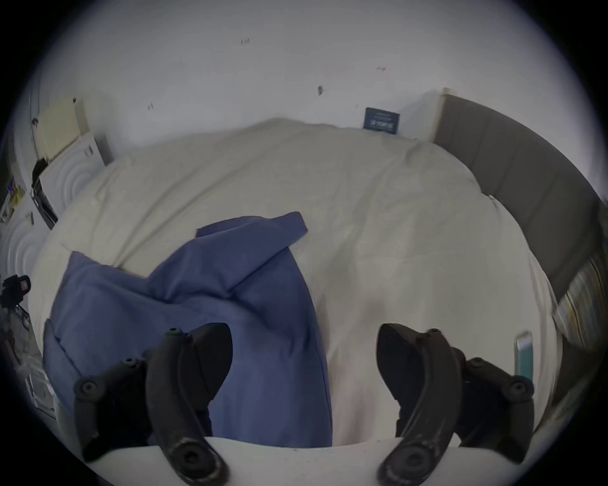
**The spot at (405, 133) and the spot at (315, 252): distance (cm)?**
Close to 90.9cm.

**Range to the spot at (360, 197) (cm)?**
Somewhere near 29.4cm.

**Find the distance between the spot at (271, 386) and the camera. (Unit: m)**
0.126m, roughly.

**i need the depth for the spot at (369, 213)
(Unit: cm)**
The camera is 26.6cm from the spot at (369, 213).

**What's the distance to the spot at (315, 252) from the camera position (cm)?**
Looks like 22.2cm.

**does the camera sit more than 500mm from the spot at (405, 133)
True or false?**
True

